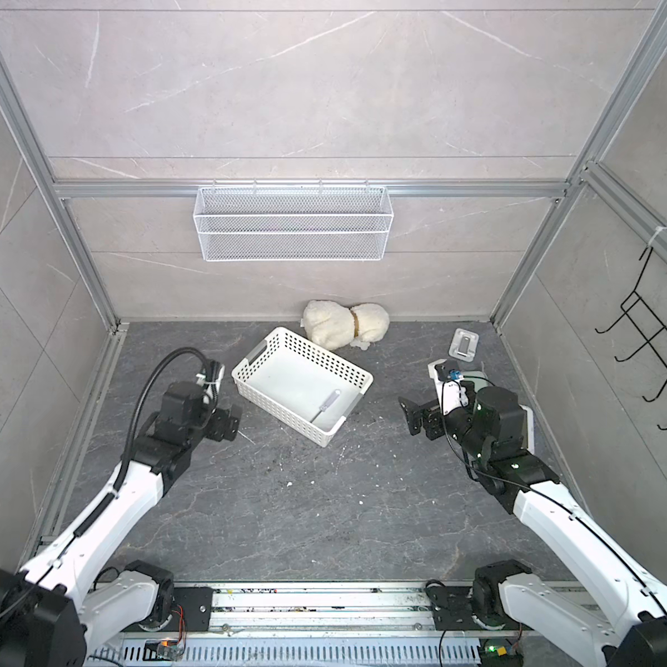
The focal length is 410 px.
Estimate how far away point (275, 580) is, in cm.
79.2
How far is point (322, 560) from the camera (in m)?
0.81
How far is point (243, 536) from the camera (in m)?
0.84
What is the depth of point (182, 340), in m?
1.19
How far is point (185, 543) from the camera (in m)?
0.83
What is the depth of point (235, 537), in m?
0.84
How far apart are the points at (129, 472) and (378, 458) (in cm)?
59.6
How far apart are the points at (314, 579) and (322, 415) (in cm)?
36.9
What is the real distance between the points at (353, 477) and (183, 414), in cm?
46.8
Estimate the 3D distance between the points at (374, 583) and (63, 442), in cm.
81.2
